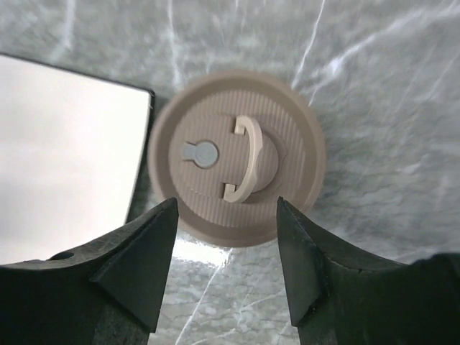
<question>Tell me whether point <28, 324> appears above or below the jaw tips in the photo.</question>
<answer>below</answer>
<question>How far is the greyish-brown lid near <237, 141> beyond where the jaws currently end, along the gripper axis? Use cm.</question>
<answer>4.9 centimeters</answer>
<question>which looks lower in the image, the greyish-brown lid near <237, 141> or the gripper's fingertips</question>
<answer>the gripper's fingertips</answer>
